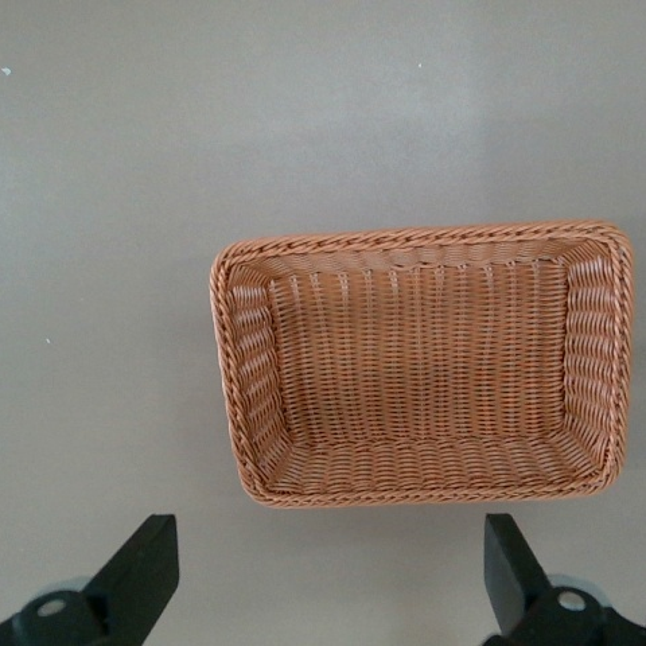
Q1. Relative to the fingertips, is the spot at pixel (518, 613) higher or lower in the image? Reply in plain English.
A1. In the image, the spot at pixel (518, 613) appears lower than the fingertips.

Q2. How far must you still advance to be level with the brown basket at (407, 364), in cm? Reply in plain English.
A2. Along the gripper's pointing direction, the brown basket at (407, 364) lies ahead of the fingertips by 32.6 cm.

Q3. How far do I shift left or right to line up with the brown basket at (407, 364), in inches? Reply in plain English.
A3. The lateral offset of the brown basket at (407, 364) from the gripper fingertips is 1.9 in to the right.

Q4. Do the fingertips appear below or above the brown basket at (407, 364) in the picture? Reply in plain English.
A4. In the picture, the fingertips are below the brown basket at (407, 364).

